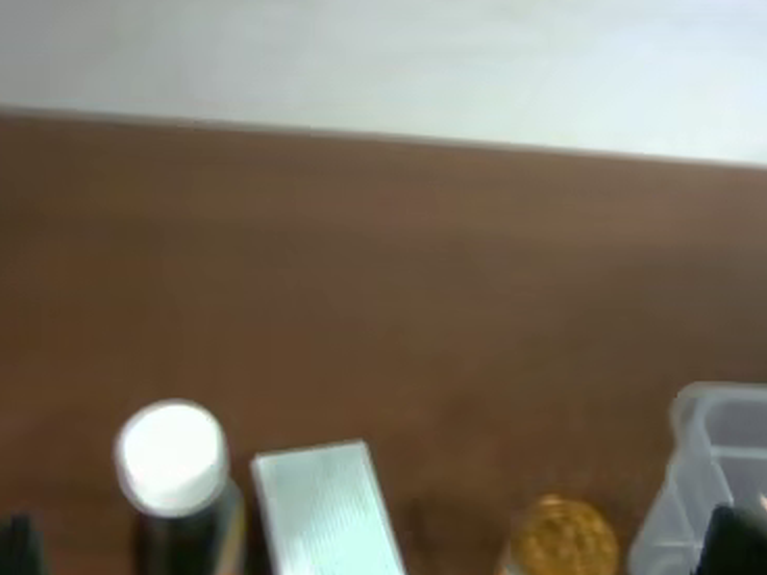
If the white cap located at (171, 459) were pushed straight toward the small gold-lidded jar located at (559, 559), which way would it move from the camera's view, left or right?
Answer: right
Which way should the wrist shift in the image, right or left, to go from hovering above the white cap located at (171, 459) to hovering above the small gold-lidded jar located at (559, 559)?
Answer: right
